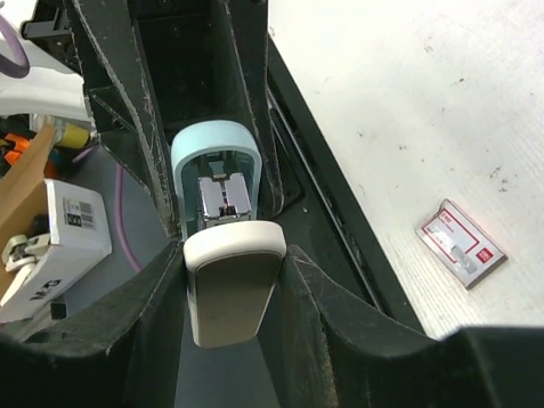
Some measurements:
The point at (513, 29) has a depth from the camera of 40.8 centimeters.
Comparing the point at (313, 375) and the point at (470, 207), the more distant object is the point at (470, 207).
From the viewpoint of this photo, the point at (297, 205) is 50.8 centimeters away.
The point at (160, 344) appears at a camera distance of 9.6 centimeters.
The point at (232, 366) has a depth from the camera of 50.7 centimeters.
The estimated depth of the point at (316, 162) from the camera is 50.9 centimeters.
